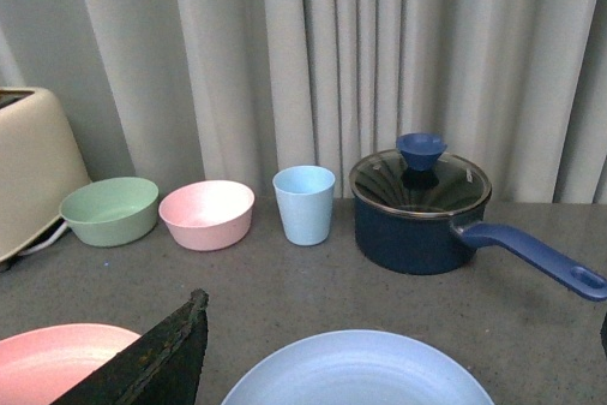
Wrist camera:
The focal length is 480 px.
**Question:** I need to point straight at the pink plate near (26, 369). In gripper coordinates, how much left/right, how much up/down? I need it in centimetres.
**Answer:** 30.0 centimetres left and 26.0 centimetres down.

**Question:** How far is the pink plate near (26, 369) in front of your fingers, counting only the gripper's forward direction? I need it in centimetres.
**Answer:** 20.9 centimetres.

